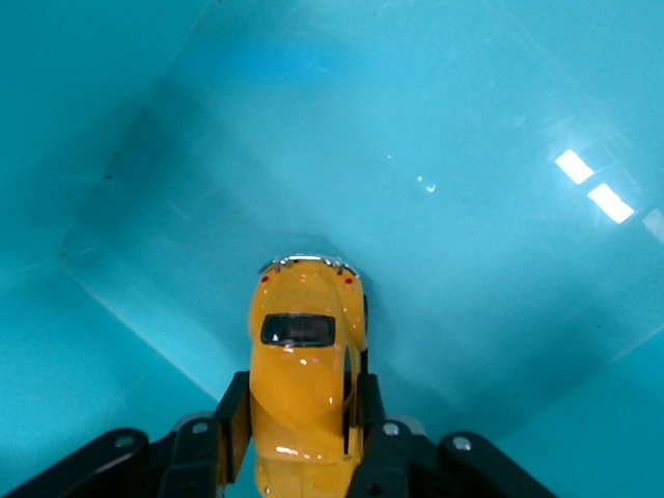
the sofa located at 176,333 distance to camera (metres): Not in the image.
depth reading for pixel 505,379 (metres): 0.177
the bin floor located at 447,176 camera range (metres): 0.158
